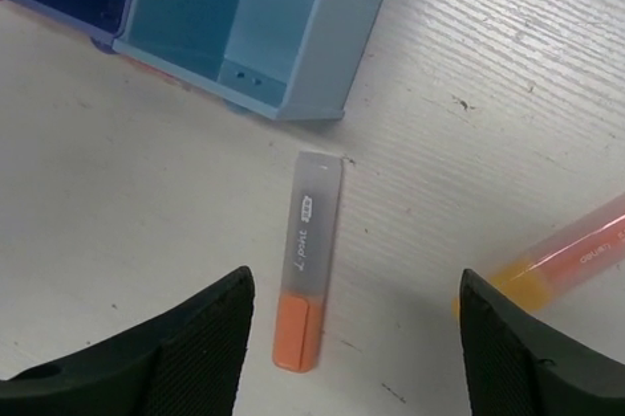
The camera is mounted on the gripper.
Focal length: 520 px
est. length of the orange-grey marker near x=316, y=192: 4.5 in.
